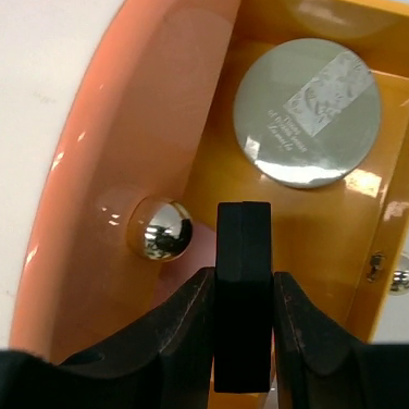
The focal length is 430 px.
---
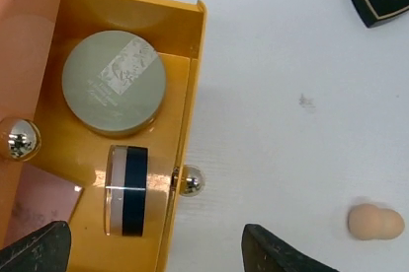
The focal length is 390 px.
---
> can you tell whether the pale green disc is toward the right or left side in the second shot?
left
